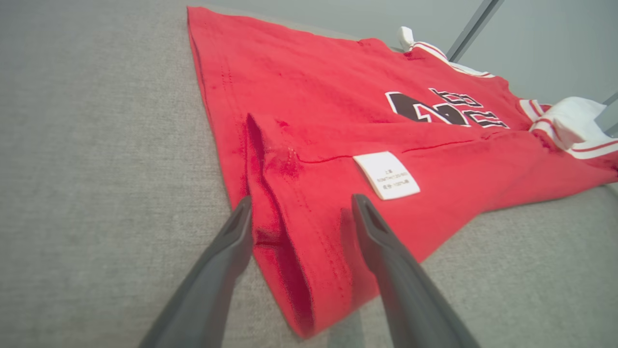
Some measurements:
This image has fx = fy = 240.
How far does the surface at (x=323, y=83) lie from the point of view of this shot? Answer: 7.2 in, roughly.
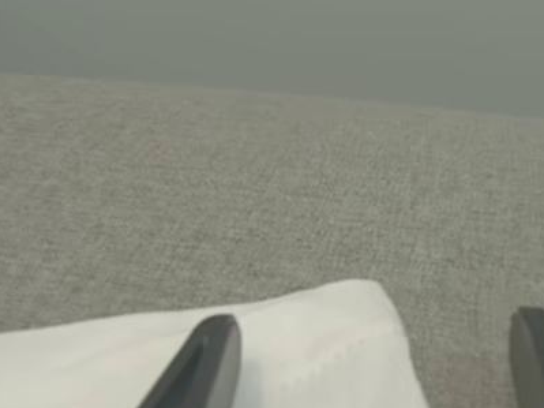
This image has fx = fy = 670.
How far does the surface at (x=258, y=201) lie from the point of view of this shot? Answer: 6.9 in, roughly.
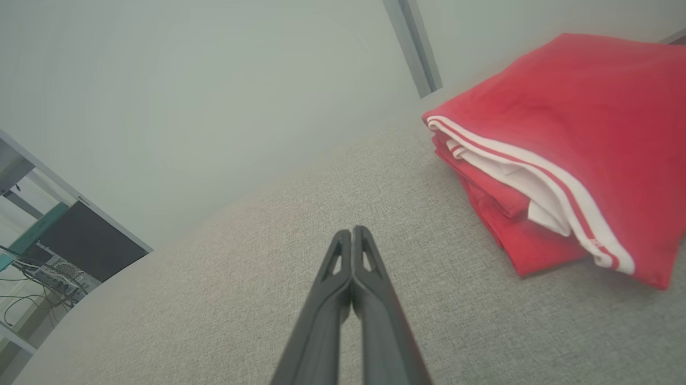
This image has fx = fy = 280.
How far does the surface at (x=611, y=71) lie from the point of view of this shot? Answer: 7.4 in, roughly.
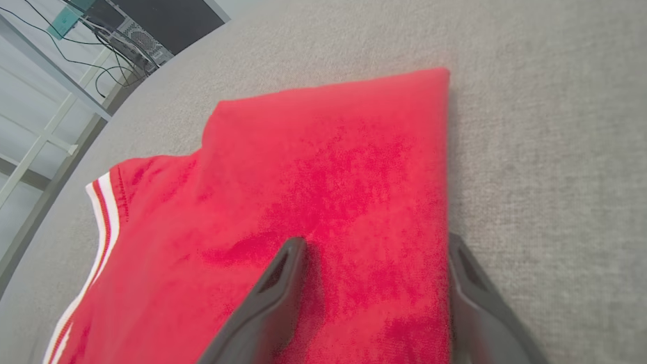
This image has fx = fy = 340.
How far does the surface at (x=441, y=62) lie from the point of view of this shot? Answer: 5.8 in, roughly.
